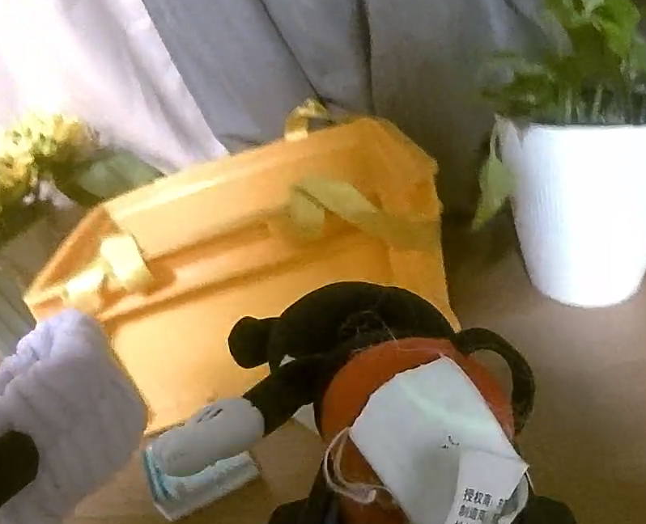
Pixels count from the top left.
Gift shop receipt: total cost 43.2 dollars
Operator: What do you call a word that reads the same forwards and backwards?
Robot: A palindrome
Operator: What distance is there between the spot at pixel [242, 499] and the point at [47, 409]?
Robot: 17.7 centimeters.
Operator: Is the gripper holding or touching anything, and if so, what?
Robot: Possibly the black and red plush toy
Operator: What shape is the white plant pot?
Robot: It is roughly cylindrical, narrowing a little towards the bottom.
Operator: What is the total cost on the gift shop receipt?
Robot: The total cost is 43.2 dollars.
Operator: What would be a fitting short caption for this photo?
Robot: Plush toy beside a yellow bag
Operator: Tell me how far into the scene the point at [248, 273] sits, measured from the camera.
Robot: 30.9 centimeters.
